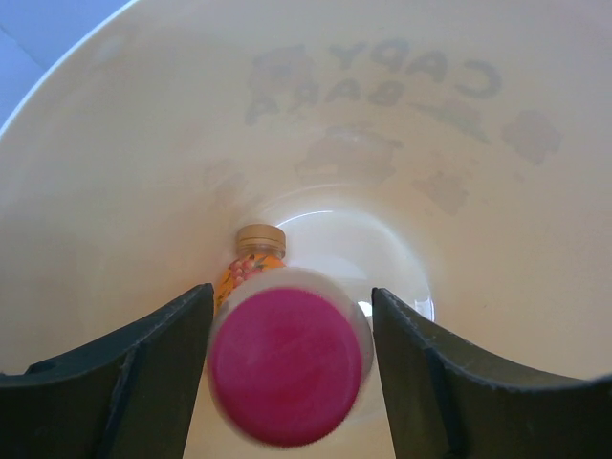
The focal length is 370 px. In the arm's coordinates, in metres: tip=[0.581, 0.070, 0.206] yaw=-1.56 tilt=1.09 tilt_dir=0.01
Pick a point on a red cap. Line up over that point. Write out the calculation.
Red cap: at (285, 358)
Spot straight below the gripper: (291, 294)
Offset right in the image ≈ 0.000 m
Offset up in the image ≈ -0.021 m
Image right, in the arm's axes = (cos(yaw), sin(yaw)) = (cos(-1.56), sin(-1.56)) = (0.011, -1.000)
Image up, in the arm's axes = (-sin(yaw), cos(yaw)) = (1.000, 0.011)
Move = offset right * image right + offset up * image up = 0.000 * (0.011, -1.000) + (-0.021) * (1.000, 0.011) = (-0.021, 0.000) m
Goal = tip + move = (0.581, 0.070) + (-0.021, 0.000) = (0.560, 0.070) m
Distance to move = sqrt((-0.021)^2 + 0.000^2) = 0.021 m
Already lined up (within 0.02 m)? 0.021 >= 0.02, so no
